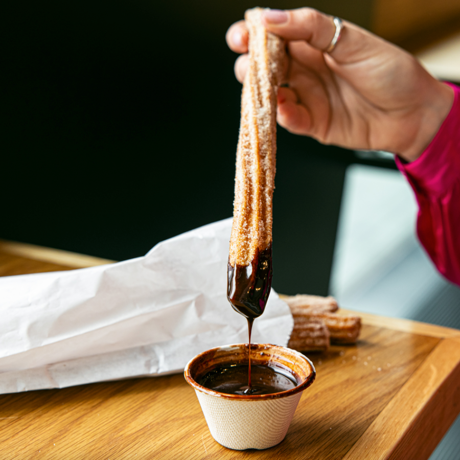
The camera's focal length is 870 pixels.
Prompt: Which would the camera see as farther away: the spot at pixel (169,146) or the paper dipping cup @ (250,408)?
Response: Looks like the spot at pixel (169,146).

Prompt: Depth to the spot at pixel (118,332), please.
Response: It's 52.8cm away.

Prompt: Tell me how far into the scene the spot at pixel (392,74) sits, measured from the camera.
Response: 69.3cm, roughly.

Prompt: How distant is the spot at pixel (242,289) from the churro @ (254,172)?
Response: 7.7cm

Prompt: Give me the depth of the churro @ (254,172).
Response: I'd estimate 51.4cm.

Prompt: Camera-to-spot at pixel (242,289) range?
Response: The spot at pixel (242,289) sits about 47.5cm away.

